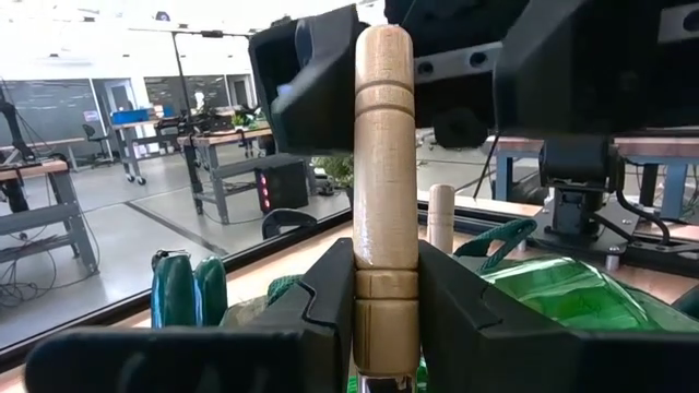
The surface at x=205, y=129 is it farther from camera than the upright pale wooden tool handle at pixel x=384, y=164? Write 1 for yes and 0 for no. 1
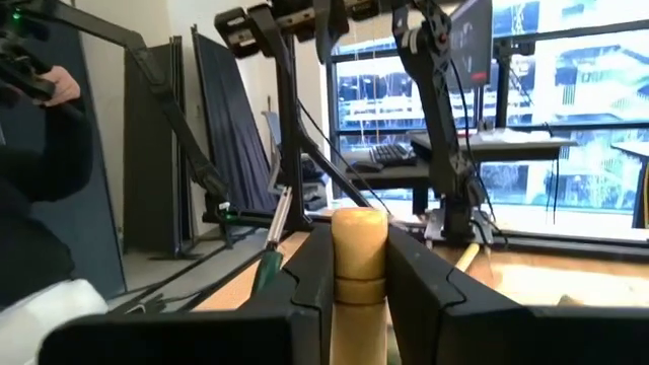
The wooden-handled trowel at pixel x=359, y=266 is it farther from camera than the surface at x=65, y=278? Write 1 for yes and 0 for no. 0
